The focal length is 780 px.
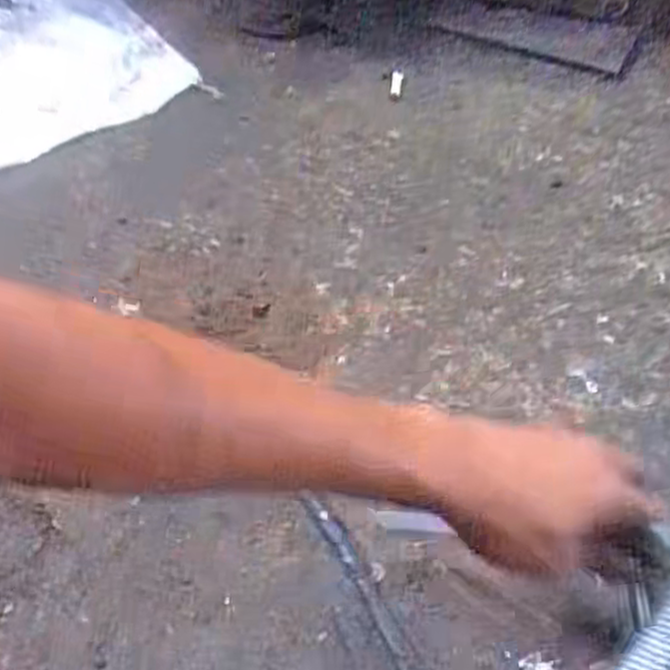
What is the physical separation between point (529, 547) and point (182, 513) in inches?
11.43

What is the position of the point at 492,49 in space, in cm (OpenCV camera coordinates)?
(17.2, -31.2, 91.4)

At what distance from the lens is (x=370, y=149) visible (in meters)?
0.85

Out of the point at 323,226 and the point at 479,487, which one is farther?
the point at 323,226

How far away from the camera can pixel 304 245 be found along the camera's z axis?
749 millimetres

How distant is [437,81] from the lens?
2.986ft

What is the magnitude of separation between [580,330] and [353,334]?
0.20m

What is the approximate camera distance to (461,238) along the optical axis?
0.77m

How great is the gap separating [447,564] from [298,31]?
0.68 metres

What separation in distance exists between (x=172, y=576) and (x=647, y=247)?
52.1cm

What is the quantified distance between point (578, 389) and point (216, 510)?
12.16 inches

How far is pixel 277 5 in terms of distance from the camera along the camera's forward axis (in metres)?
0.93

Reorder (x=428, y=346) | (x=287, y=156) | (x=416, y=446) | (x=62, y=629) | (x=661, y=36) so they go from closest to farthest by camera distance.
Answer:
1. (x=416, y=446)
2. (x=62, y=629)
3. (x=428, y=346)
4. (x=287, y=156)
5. (x=661, y=36)

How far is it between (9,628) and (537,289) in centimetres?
51.7

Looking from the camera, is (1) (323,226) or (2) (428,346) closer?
(2) (428,346)

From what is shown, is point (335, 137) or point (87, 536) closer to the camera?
point (87, 536)

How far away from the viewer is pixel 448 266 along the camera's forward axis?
0.74 meters

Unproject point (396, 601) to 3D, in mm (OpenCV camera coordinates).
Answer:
(43, 185, 528)

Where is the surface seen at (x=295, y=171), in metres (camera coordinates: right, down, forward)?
(-0.043, -0.168, 0.831)

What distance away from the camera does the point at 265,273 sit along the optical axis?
29.36 inches

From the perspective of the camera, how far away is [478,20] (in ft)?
3.00

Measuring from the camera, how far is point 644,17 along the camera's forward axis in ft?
3.17

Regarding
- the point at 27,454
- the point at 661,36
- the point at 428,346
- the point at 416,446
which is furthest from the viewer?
the point at 661,36
